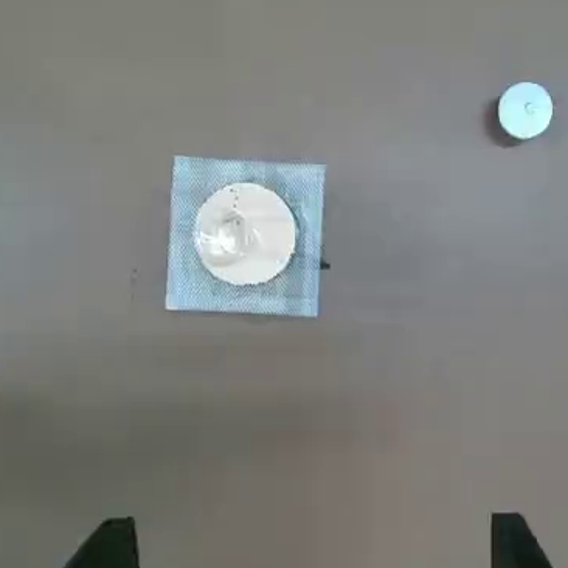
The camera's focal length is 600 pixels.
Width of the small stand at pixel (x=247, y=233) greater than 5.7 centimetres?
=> yes
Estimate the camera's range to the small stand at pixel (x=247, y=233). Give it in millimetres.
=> Looks like 493 millimetres.
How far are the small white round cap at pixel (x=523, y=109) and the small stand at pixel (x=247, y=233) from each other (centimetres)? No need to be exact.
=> That's roughly 29 centimetres.
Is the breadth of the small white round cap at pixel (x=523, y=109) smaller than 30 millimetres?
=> no
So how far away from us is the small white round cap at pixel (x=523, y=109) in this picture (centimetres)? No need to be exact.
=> Depth: 57 centimetres.
